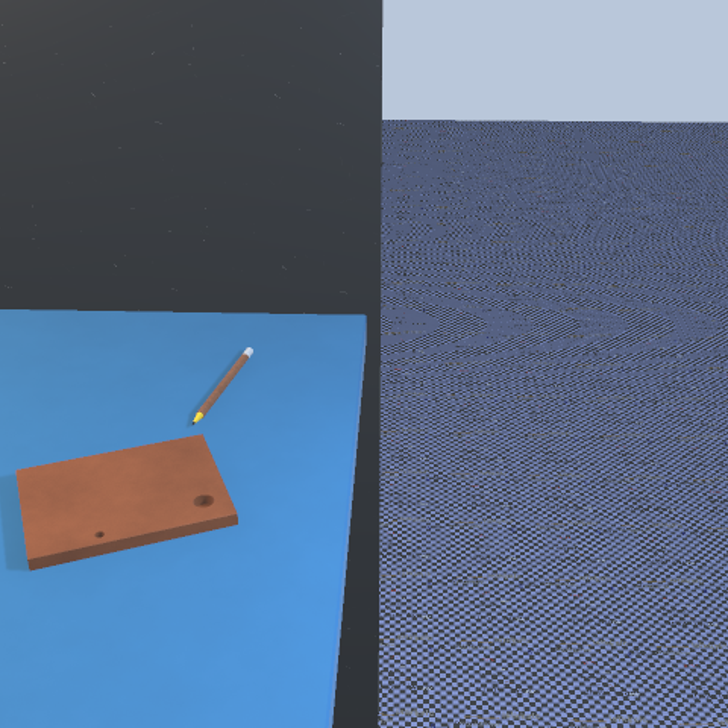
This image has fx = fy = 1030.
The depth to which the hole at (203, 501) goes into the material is 0.9 cm.
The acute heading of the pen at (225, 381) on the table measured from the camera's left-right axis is 75°.
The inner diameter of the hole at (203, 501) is 1.6 cm.
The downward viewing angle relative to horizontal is 29°.
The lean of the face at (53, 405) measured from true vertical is 90°.
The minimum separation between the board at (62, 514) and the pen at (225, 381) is 2.6 cm.
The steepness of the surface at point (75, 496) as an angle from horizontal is 0°.
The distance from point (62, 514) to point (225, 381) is 22.4 cm.
